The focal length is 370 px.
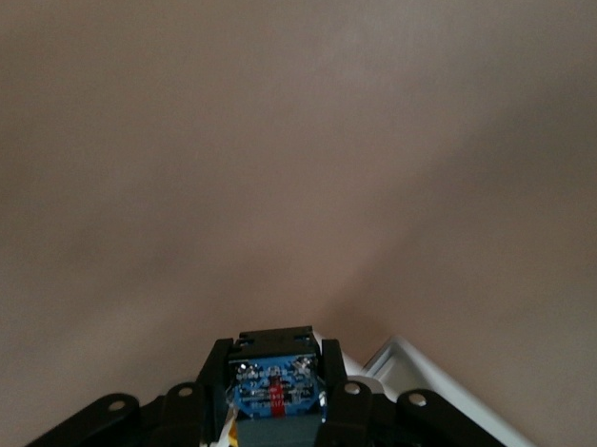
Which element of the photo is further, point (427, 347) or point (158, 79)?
point (427, 347)

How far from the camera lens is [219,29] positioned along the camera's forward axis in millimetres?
330

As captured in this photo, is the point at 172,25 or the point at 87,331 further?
the point at 87,331

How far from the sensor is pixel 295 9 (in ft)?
1.089

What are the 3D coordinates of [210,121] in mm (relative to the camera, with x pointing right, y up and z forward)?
(-81, 95, 342)

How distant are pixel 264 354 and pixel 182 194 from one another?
247 millimetres

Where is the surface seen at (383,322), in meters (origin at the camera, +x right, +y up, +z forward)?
(0.089, -0.105, 0.387)

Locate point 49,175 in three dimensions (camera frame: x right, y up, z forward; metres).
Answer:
(-0.230, 0.044, 0.339)

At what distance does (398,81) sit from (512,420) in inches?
15.70

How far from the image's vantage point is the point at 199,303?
36.8 cm

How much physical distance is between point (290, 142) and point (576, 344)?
1.277 ft

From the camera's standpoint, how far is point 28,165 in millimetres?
337

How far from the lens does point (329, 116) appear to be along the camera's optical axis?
13.75 inches

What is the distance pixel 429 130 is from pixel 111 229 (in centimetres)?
32.1

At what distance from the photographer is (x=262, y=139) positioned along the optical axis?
0.348 metres

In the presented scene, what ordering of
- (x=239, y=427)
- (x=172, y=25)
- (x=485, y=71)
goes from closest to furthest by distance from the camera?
(x=239, y=427), (x=172, y=25), (x=485, y=71)

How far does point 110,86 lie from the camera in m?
0.330

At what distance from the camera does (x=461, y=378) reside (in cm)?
40.5

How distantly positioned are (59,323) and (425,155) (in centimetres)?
39.7

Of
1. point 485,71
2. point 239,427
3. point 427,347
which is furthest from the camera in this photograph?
point 427,347

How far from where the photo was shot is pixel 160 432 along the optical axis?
0.090 metres

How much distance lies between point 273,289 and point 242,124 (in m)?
0.165

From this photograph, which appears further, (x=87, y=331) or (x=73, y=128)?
(x=87, y=331)
